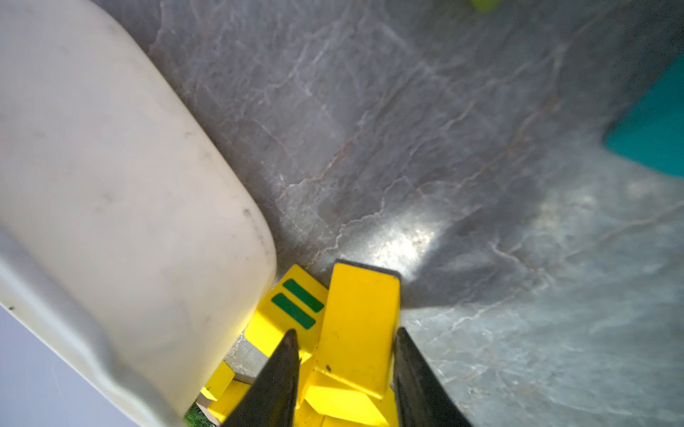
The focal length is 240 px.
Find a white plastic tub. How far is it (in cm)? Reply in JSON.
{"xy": [103, 202], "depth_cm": 5.8}
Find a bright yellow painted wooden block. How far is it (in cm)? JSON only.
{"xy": [362, 310], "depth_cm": 9.1}
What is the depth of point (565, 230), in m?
0.07
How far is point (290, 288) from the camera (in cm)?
10.8
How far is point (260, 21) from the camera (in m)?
0.07
